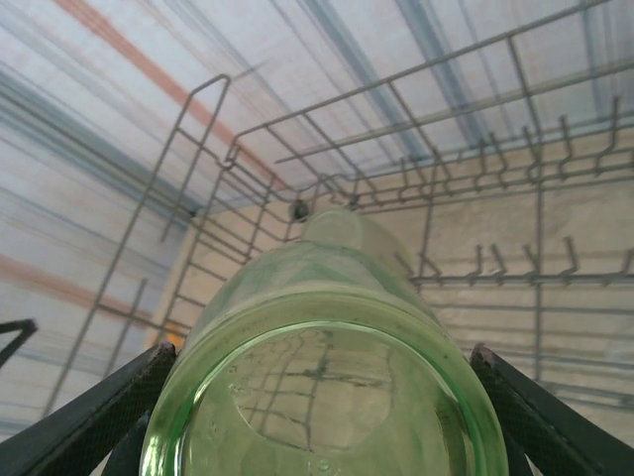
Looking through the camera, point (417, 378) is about 90 millimetres away.
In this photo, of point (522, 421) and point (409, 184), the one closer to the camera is point (522, 421).
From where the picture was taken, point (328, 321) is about 87 millimetres away.
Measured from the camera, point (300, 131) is 565 millimetres away.
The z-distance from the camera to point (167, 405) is 82 millimetres.
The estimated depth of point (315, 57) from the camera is 446 millimetres.
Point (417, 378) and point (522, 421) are 22 millimetres apart.
